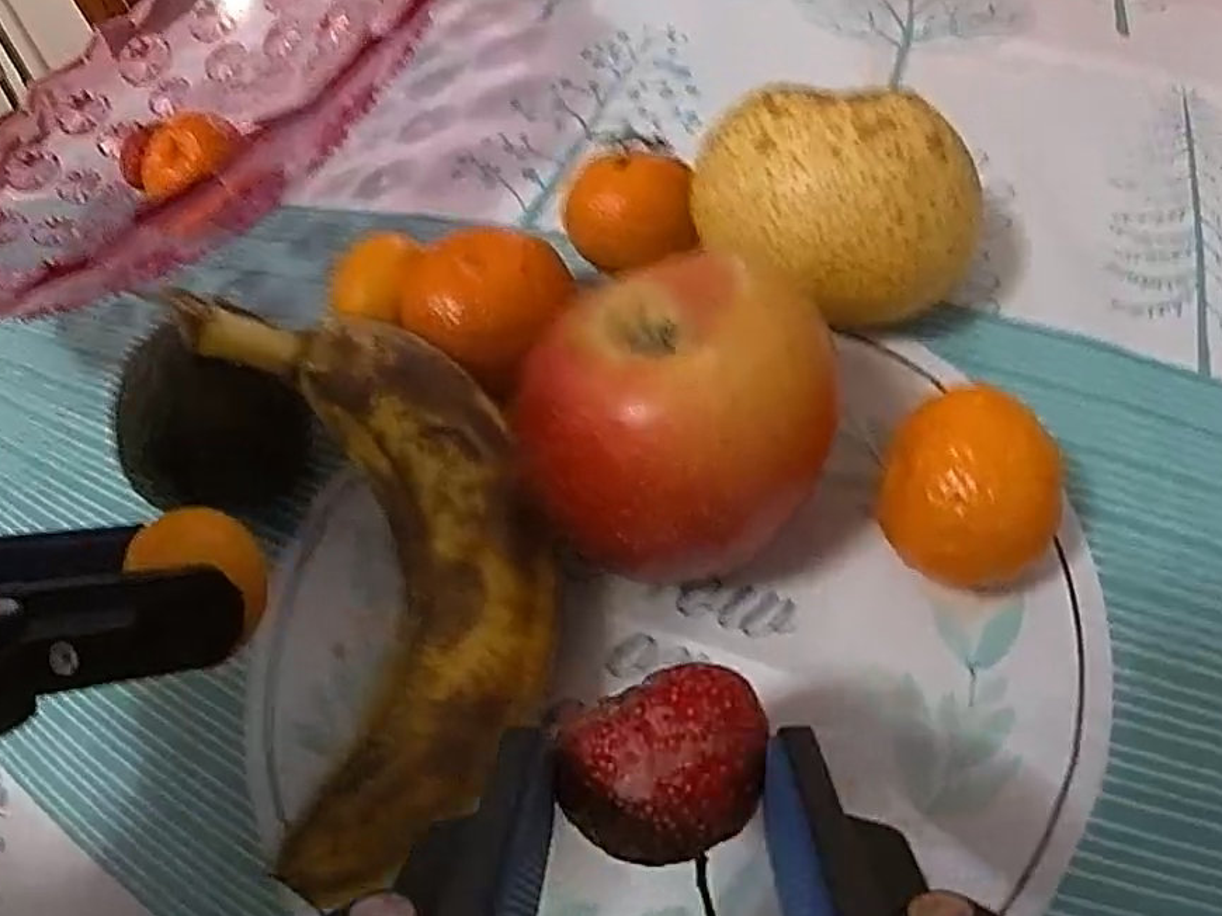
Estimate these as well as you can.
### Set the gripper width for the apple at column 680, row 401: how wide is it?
To fit around the apple at column 680, row 401, the fingers should spread 6.7 cm.

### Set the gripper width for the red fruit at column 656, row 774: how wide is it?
To fit around the red fruit at column 656, row 774, the fingers should spread 3.1 cm.

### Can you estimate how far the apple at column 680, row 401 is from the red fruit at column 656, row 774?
Going straight from the red fruit at column 656, row 774 to the apple at column 680, row 401 covers 6.7 cm.

